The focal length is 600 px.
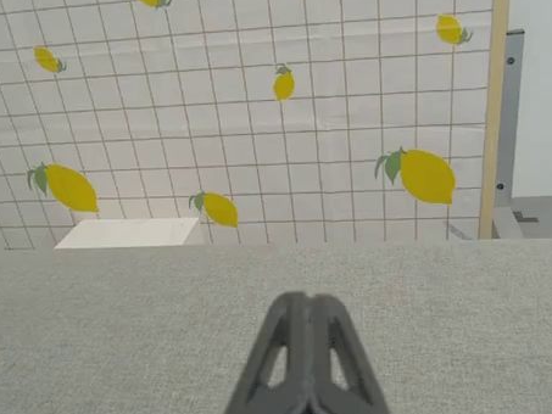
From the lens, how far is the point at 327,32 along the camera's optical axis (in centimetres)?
83.2

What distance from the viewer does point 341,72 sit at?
2.793ft

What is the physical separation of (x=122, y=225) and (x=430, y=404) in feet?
2.652

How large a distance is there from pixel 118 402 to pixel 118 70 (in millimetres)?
712

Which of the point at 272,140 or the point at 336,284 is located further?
the point at 272,140

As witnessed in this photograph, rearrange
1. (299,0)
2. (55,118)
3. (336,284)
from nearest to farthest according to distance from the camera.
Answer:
(336,284), (299,0), (55,118)

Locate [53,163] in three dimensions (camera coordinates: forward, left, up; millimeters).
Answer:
(1006, 367, 70)

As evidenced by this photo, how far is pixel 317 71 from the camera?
33.72 inches

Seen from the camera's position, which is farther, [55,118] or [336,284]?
[55,118]

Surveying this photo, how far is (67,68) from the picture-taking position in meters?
0.925

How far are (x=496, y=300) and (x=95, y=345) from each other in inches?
9.17

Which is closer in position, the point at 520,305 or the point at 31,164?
the point at 520,305

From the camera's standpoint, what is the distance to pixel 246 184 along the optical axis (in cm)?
95.6

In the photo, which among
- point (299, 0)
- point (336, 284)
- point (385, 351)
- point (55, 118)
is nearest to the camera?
point (385, 351)

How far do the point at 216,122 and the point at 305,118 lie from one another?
0.448 ft

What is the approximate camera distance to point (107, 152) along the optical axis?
97.6 centimetres

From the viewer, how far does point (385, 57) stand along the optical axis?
83.1 cm

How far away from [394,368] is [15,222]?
938mm

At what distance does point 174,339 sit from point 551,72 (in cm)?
86.3

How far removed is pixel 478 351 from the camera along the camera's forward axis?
11.99 inches

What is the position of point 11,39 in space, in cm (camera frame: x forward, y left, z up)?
(92.0, 39.4, 25.0)

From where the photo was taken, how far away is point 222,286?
38.4 cm

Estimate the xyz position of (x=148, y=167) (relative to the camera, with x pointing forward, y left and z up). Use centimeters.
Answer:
(97.5, 20.3, 6.2)
